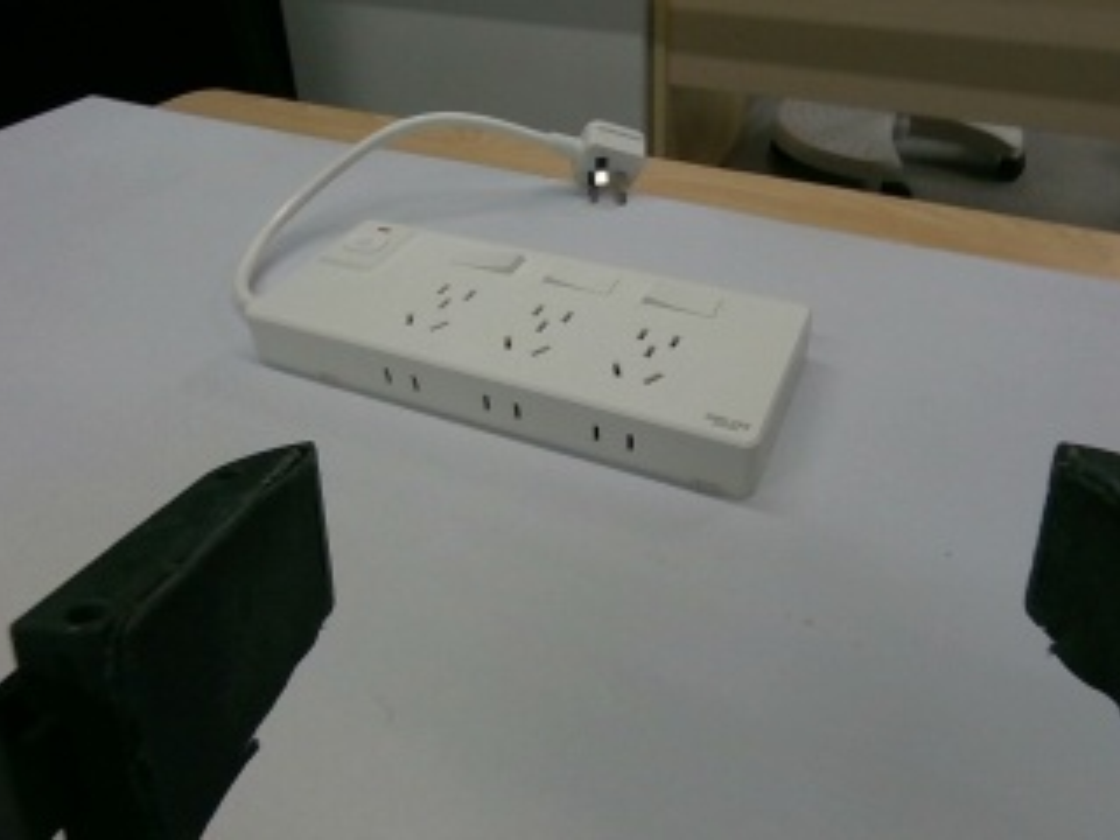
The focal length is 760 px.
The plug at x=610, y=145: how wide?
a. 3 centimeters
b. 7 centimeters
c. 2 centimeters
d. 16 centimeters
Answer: a. 3 centimeters
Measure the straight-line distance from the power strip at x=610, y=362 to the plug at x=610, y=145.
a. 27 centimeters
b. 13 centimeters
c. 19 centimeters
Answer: c. 19 centimeters
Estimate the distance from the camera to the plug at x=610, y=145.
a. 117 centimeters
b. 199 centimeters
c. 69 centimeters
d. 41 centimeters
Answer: d. 41 centimeters
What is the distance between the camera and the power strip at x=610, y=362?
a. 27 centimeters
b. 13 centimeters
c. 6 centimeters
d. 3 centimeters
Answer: a. 27 centimeters
